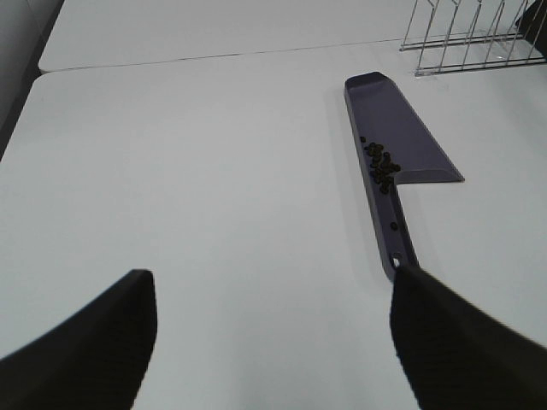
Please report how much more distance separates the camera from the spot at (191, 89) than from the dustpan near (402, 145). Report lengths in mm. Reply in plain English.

Roughly 83 millimetres farther from the camera.

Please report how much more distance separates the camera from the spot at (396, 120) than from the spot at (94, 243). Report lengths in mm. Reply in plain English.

Roughly 106 millimetres farther from the camera.

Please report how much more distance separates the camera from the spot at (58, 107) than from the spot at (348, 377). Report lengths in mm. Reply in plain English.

Roughly 228 millimetres farther from the camera.

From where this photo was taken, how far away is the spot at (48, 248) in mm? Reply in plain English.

That's 420 millimetres.

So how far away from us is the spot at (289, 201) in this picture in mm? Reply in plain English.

It's roughly 452 millimetres from the lens.

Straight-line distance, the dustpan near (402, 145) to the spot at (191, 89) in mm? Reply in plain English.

291 millimetres or so.

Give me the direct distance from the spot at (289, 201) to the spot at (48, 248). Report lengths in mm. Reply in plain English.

They're about 246 millimetres apart.

